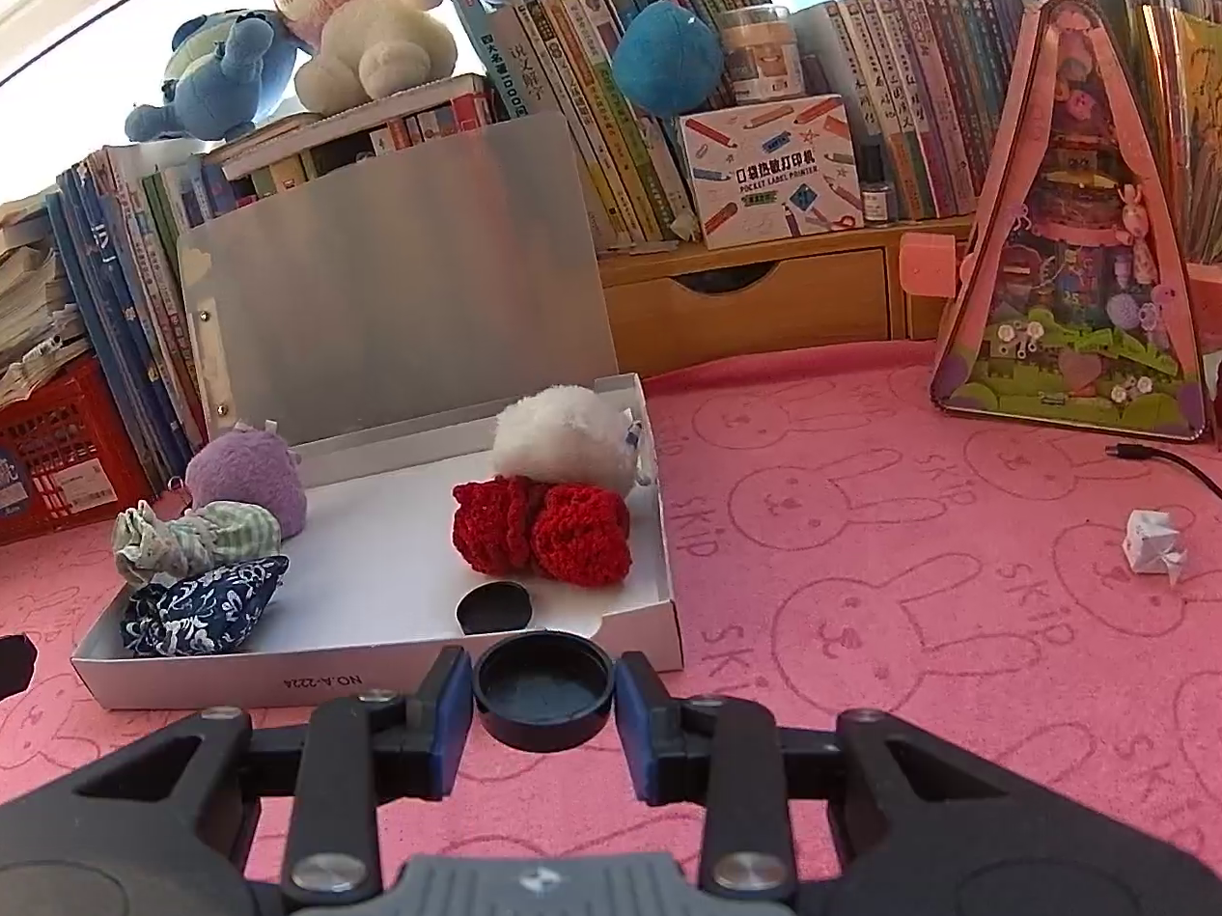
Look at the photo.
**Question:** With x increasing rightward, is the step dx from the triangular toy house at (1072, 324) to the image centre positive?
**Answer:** No

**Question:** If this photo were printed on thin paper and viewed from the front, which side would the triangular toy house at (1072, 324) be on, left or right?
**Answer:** Right

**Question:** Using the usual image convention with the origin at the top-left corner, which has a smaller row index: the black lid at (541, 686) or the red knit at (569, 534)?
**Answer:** The red knit

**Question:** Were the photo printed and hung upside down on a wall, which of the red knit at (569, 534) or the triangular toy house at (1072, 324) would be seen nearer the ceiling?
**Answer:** The red knit

